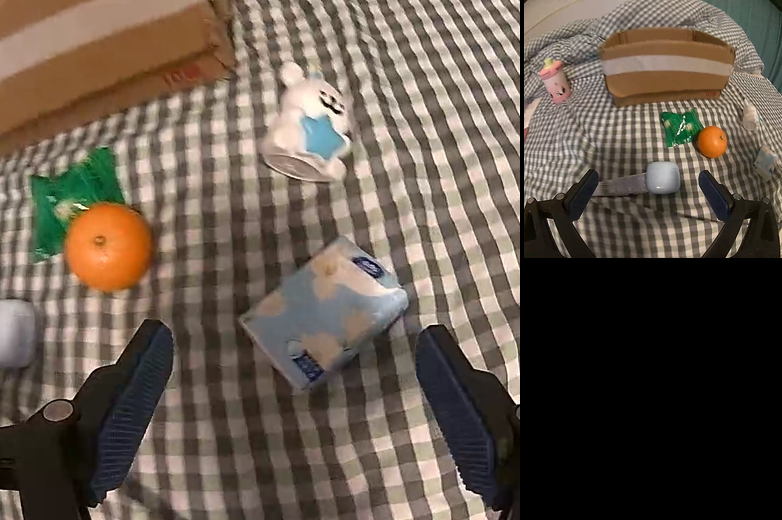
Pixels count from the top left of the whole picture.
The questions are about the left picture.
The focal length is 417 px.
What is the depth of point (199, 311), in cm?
22.4
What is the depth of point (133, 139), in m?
0.28
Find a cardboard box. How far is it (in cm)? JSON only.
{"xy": [78, 33], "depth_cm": 21.6}
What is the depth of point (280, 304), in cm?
21.4
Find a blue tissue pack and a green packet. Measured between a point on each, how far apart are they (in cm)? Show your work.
Blue tissue pack: pixel (327, 310), depth ≈ 20.6 cm
Green packet: pixel (76, 191), depth ≈ 25.8 cm
Gap in the image plane ≈ 18.0 cm
Depth gap = 25.8 - 20.6 = 5.2 cm
Total distance = √(gap in the image plane² + depth gap²) = √(18.0² + 5.2²) = 18.7 cm
